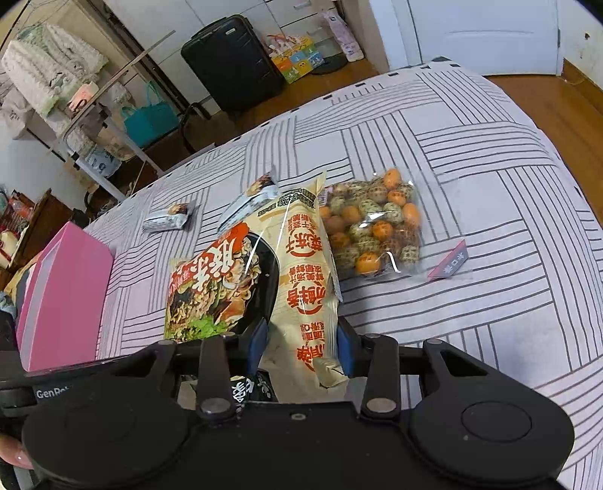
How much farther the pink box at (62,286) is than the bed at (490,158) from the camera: 11.2 centimeters.
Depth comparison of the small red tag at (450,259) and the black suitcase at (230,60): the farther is the black suitcase.
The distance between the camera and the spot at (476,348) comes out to 14.5 centimeters.
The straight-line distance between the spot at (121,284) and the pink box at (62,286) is 10.4 centimeters.
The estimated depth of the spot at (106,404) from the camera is 4.8 centimeters.
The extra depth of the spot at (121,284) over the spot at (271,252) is 21.1 centimeters.
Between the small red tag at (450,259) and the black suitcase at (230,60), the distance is 143.1 centimeters.
